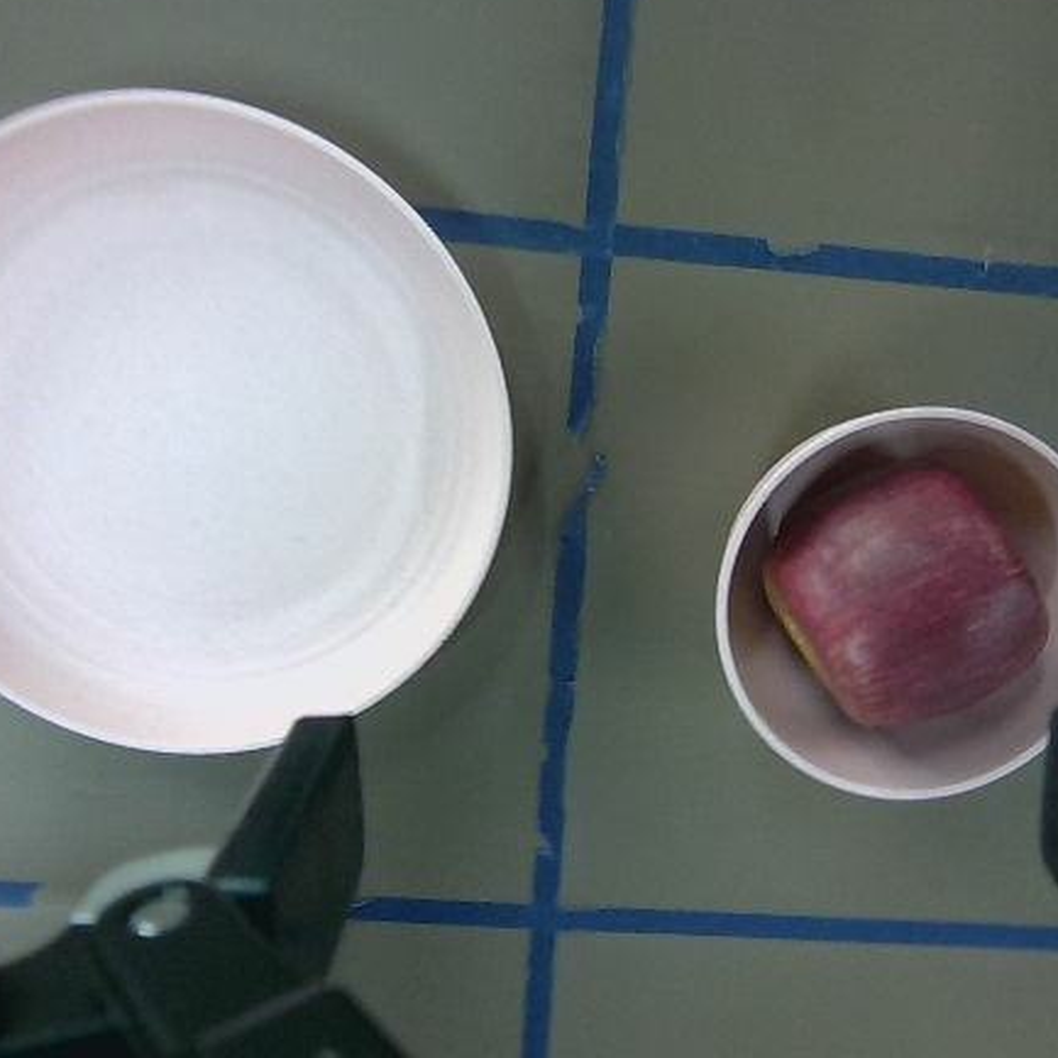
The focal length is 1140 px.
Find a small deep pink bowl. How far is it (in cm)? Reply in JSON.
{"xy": [1039, 497], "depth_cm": 34.3}
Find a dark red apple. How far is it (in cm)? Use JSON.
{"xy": [902, 592], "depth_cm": 31.7}
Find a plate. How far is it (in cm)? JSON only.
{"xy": [174, 404], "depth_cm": 35.9}
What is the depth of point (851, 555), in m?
0.324
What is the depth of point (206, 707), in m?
0.367
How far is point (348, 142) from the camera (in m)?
0.353
